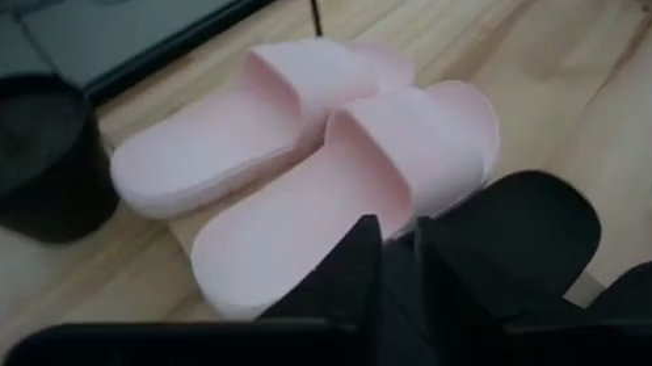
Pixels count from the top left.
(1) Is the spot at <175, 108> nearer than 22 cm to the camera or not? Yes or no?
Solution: No.
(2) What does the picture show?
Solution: A pair of pale pink slide sandals sits on a wood-grain surface beside black footwear and a dark round container, with a dark gripper in the foreground.
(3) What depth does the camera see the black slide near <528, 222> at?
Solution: The depth is 27.7 cm.
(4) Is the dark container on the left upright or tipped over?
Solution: Upright
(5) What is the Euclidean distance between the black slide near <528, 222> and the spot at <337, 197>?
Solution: I'd say 12.9 cm.
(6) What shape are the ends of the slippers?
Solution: Their ends are rounded.
